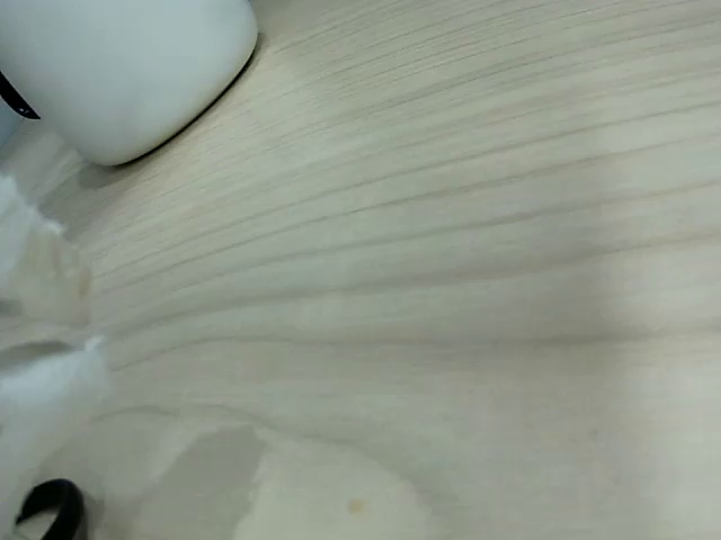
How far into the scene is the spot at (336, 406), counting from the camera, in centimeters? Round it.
About 9 cm.
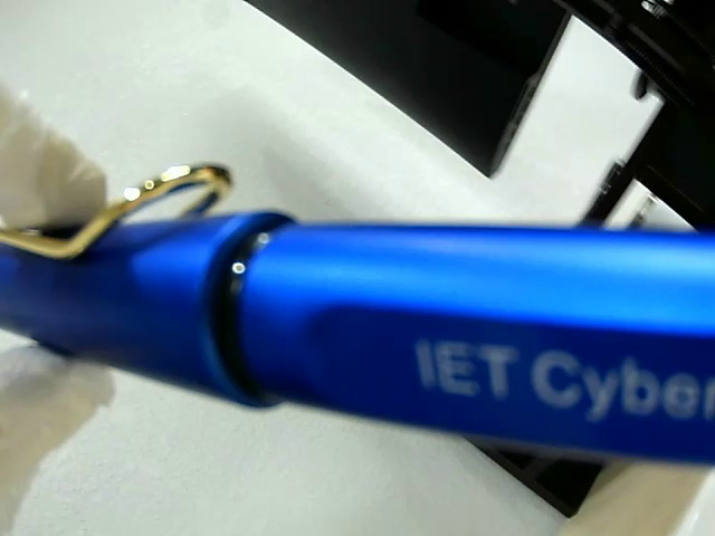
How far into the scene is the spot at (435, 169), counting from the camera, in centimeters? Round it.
About 50 cm.
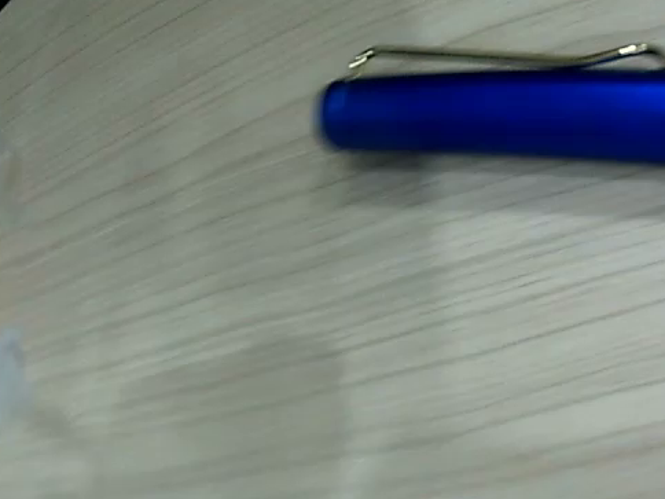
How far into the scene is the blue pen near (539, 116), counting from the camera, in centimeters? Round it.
About 12 cm.
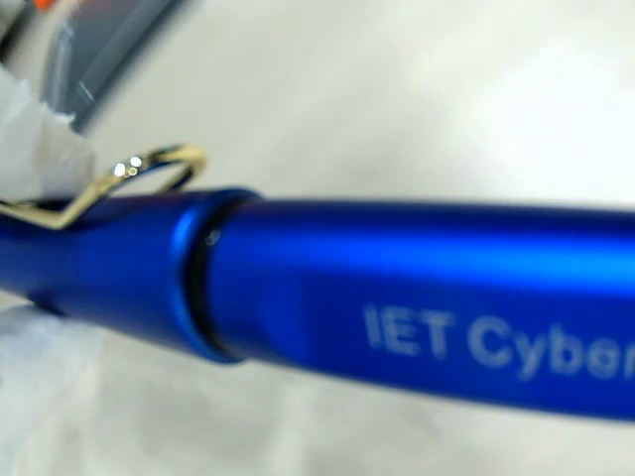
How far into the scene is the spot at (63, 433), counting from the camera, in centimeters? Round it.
About 11 cm.
